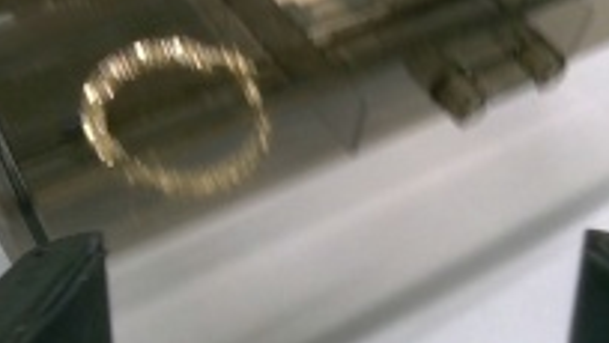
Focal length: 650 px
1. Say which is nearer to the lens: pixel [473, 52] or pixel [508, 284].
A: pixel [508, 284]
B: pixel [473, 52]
B
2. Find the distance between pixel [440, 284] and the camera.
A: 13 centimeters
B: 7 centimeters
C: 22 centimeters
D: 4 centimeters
C
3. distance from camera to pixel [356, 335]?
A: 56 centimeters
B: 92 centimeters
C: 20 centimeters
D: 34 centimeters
C
